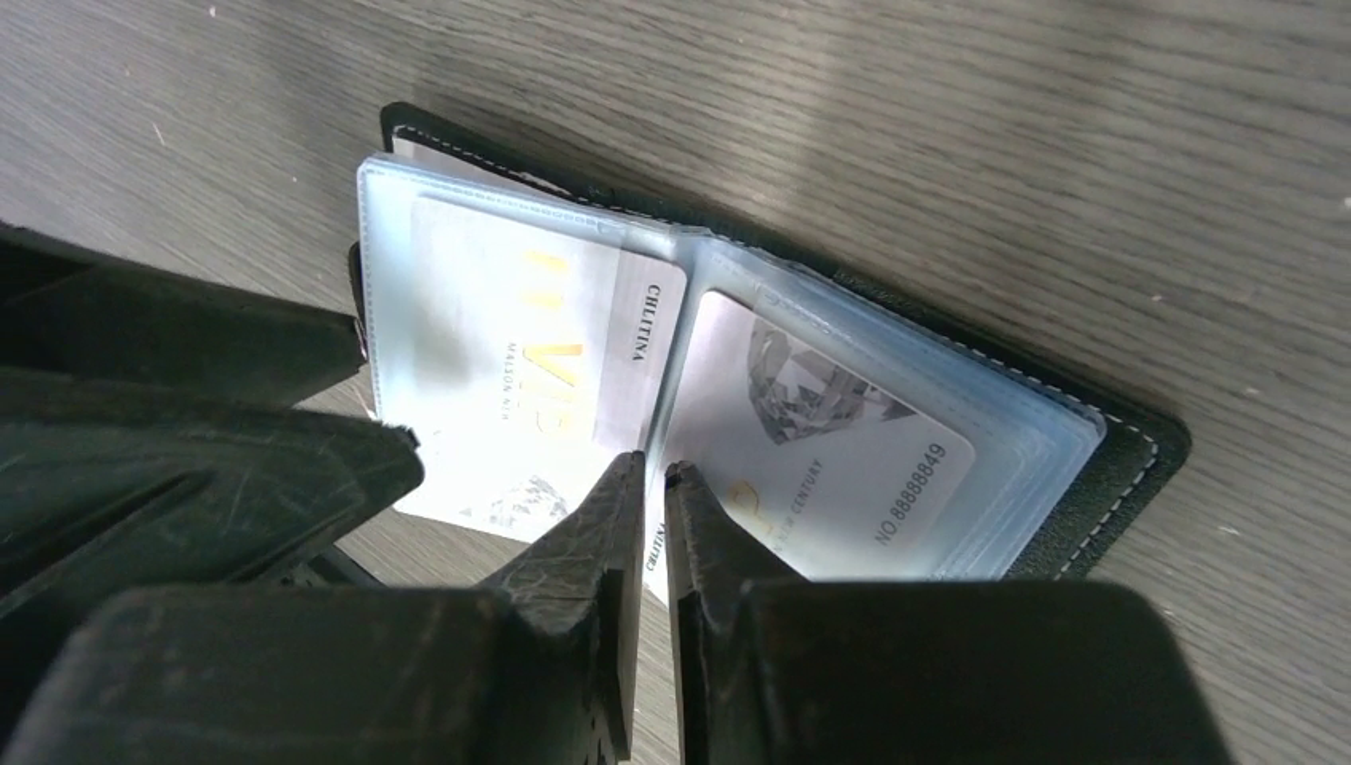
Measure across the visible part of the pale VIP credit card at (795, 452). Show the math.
Real size ≈ 5.2 cm
Endpoints: (679, 383), (925, 530)
Size in the image = √((925 - 679)² + (530 - 383)²) = 287 px
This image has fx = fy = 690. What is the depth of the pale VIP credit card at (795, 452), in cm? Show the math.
Distance from the camera = focal length × real size / size in the image = 690 × 5.2 / 287 = 12.5 cm
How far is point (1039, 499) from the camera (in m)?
0.107
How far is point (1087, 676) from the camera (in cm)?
3.1
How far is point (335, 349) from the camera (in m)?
0.178
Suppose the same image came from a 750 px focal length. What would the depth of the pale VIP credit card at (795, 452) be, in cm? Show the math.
Distance from the camera = focal length × real size / size in the image = 750 × 5.2 / 287 = 13.6 cm
